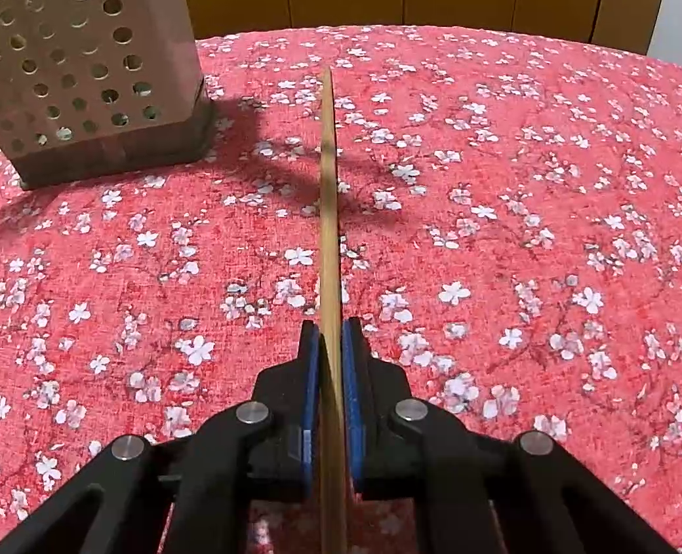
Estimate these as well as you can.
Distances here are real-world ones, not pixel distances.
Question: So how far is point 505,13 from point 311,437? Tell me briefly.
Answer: Straight-line distance, point 505,13 to point 311,437: 1531 mm.

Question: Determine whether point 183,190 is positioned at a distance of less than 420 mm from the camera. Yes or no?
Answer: Yes.

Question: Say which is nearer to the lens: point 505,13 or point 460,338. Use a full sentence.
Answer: In the depth comparison of point 505,13 and point 460,338, the closer one is point 460,338.

